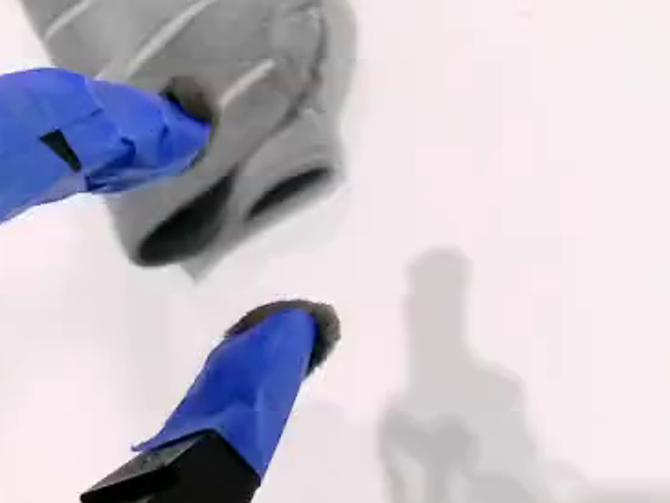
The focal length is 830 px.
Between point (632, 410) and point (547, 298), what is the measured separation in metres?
0.035

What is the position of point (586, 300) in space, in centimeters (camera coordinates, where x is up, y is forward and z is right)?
(-1.3, 21.3, 6.5)

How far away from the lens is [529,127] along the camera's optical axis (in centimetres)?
21.6

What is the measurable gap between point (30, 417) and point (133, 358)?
0.154 feet

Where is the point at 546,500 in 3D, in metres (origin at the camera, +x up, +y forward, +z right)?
(-0.066, 0.220, 0.056)

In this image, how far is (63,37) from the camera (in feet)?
0.890

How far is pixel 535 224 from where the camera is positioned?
0.218m

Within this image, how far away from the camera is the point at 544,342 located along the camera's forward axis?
8.61 inches

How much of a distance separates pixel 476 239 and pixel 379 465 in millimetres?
72

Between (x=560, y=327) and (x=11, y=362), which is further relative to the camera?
(x=11, y=362)

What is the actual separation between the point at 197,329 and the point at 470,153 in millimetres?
103

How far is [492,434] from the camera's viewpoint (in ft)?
0.738

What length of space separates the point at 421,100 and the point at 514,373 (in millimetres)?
80

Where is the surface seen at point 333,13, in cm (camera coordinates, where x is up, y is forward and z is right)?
(7.0, 24.4, -0.1)

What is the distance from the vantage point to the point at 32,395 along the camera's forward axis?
0.949 feet

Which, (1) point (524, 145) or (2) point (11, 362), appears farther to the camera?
(2) point (11, 362)

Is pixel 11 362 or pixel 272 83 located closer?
pixel 272 83

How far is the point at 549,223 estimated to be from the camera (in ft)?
0.708

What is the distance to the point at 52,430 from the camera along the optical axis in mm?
283

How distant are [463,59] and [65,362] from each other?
16.6 centimetres

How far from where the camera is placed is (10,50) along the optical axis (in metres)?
0.301
